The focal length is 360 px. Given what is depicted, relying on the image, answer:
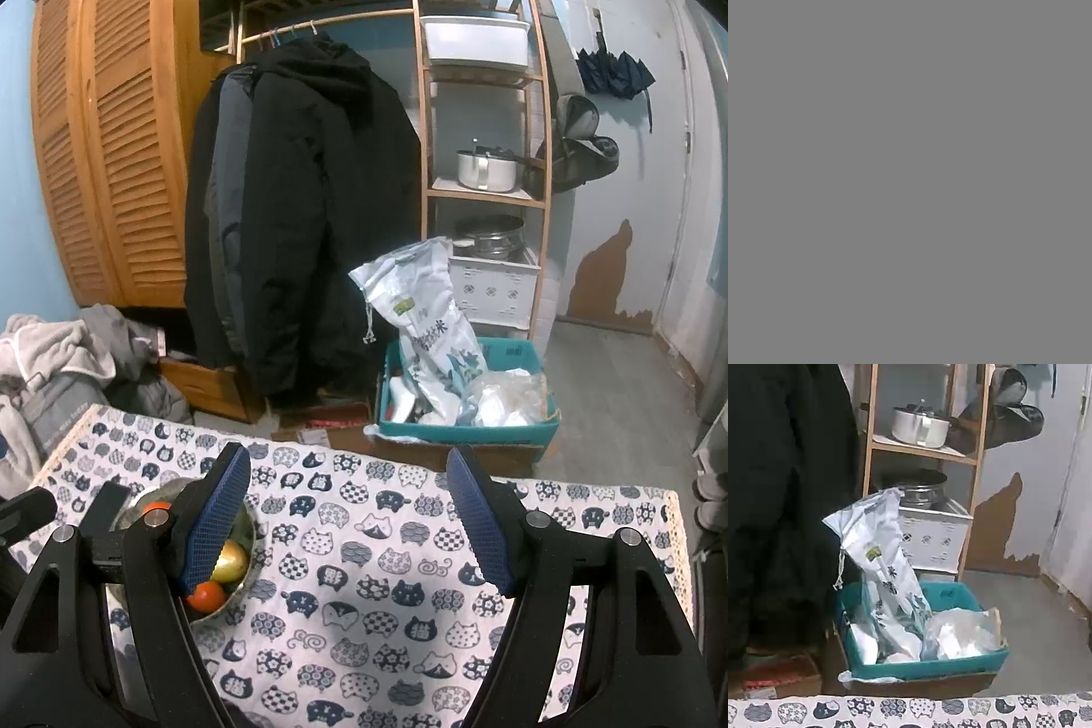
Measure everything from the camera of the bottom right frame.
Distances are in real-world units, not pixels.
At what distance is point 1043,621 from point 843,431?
1303 millimetres

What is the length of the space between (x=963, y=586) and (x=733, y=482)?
619 mm

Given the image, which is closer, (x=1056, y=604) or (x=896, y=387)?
(x=896, y=387)

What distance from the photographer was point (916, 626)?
736mm

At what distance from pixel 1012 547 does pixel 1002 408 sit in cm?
119.1

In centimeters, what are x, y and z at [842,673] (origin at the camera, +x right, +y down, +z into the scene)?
(-12.2, 23.6, 62.8)

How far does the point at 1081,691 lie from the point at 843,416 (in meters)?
1.264

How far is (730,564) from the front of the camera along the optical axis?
556mm

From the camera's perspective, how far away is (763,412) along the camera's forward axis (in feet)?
1.808

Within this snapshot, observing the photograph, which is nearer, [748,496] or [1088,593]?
[748,496]

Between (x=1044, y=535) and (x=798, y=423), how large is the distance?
5.635 ft

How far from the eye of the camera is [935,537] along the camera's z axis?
918mm

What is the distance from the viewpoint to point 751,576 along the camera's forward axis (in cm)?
61.3

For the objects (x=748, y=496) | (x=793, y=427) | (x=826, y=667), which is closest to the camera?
(x=748, y=496)

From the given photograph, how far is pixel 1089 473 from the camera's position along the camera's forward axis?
179.3 centimetres

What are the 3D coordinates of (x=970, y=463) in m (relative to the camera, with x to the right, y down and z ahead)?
(0.162, -0.218, 0.914)

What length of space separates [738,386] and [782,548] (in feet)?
1.094

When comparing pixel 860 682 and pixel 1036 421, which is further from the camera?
pixel 1036 421

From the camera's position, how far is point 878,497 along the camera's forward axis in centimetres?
71.5

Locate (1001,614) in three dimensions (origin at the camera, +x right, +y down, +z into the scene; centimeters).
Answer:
(42.9, 29.4, 161.1)

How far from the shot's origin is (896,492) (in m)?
0.772

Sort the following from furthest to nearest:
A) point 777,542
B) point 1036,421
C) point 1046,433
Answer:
point 1046,433 > point 1036,421 > point 777,542

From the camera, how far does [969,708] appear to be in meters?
0.531
